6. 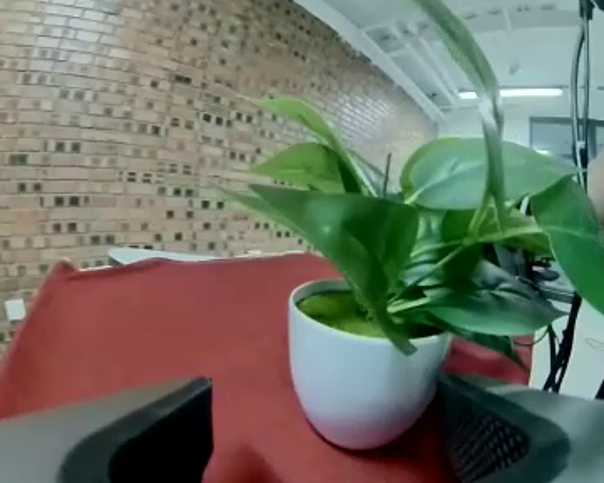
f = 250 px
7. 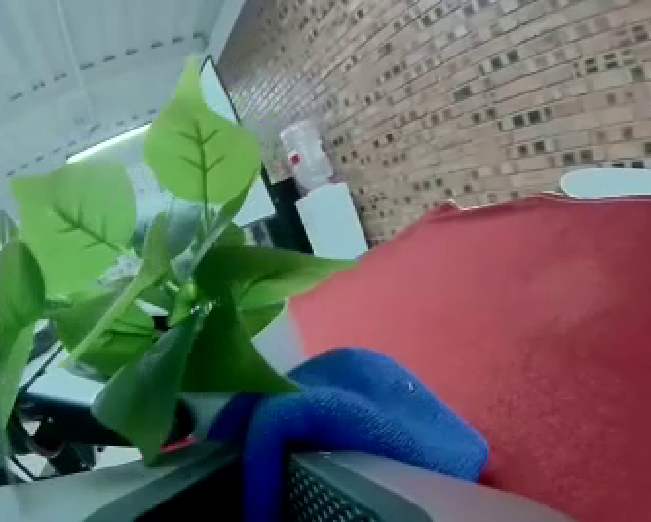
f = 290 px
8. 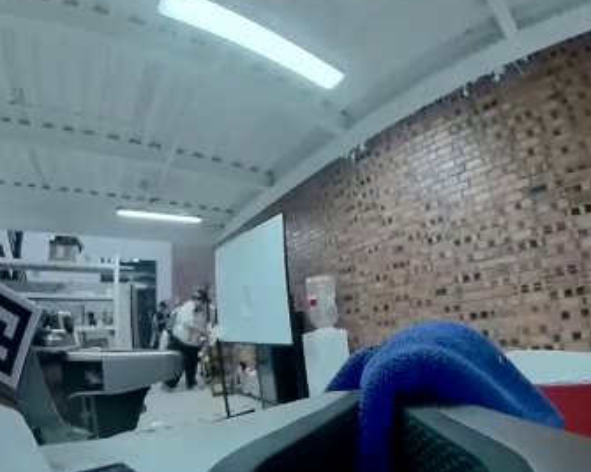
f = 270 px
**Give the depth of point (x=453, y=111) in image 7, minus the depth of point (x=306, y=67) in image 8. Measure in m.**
-0.39

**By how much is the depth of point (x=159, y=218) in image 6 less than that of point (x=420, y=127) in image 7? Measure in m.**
0.26

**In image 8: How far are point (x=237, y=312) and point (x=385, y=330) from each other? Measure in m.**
1.50

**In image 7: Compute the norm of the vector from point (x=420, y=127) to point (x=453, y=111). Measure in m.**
0.25

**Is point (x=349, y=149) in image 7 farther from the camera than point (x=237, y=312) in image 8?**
no

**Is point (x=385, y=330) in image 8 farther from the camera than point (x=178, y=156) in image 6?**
yes

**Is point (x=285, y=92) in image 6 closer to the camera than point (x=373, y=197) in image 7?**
yes

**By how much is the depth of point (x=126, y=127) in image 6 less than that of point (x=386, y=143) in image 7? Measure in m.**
0.73

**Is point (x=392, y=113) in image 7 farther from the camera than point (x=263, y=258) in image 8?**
no

